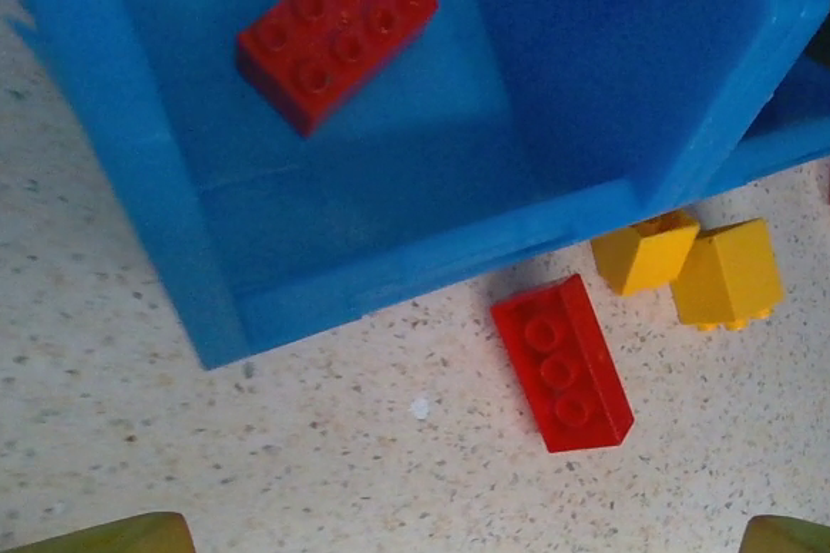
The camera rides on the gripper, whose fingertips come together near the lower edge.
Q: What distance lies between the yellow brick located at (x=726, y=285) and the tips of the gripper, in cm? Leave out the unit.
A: 18.6
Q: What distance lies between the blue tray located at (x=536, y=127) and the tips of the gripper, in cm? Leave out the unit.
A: 17.1
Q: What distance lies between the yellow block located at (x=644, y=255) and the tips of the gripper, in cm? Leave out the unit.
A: 16.4
